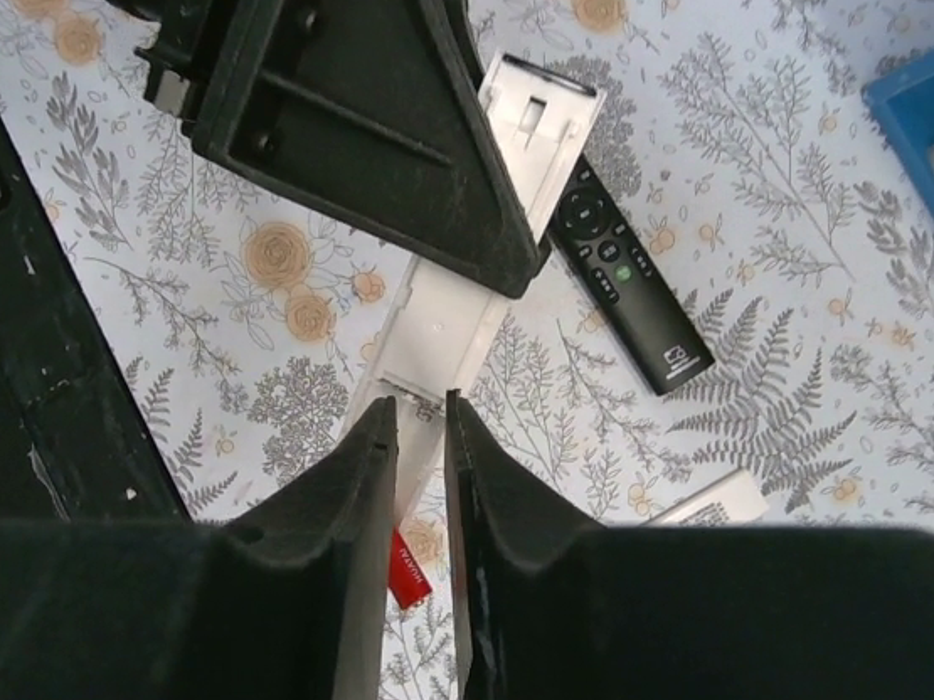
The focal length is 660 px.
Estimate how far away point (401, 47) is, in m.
0.154
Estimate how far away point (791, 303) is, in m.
0.385
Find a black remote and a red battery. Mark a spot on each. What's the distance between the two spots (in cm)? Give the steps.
Black remote: at (591, 233), depth ≈ 37.2 cm
Red battery: at (409, 586), depth ≈ 18.2 cm
Offset across the image ≈ 15.8 cm
Depth offset = 37.2 − 18.2 = 19.0 cm
Total distance = √(offset across the image² + depth offset²) = √(15.8² + 19.0²) = 24.7 cm
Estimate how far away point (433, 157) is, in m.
0.158
